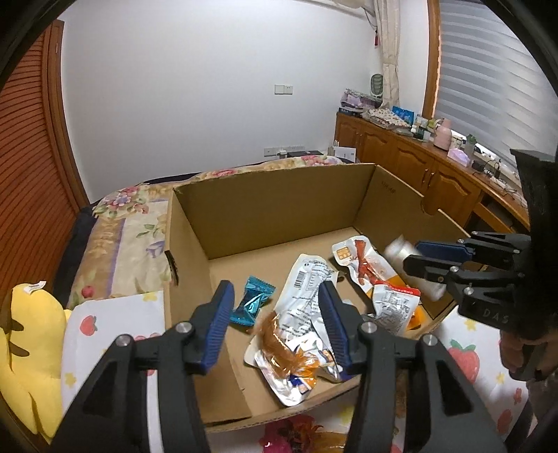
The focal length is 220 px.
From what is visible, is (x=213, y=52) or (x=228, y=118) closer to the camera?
(x=213, y=52)

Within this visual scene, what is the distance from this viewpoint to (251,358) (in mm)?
191

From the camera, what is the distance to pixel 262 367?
0.180 m

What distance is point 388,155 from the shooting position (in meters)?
1.453

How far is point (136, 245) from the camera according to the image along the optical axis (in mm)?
661

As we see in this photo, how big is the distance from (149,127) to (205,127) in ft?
1.620

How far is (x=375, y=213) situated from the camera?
323mm

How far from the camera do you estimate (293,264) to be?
30.6 centimetres

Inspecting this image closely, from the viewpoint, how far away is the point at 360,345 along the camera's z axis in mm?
64

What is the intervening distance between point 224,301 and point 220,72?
184.5 centimetres

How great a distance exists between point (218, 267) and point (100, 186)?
2011 millimetres

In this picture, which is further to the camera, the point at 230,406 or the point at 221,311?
the point at 230,406

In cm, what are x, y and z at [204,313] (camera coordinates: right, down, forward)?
(-3.2, 3.6, 8.6)

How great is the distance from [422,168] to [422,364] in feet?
5.046

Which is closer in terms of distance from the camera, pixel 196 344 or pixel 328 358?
pixel 196 344

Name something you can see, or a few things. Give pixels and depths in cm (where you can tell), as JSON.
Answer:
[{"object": "strawberry-print sheet", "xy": [115, 321], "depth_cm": 20.8}, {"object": "red chicken-foot packet", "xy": [363, 261], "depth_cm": 29.2}, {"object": "long white packet", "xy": [303, 296], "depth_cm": 24.7}, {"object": "floral blanket", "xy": [133, 237], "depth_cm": 68.5}, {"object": "blue candy wrapper", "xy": [253, 301], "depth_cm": 23.5}, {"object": "clear white snack packet", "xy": [401, 251]}]

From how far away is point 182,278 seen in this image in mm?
159

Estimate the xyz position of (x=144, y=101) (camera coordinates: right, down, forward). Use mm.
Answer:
(-1058, -1032, 1224)
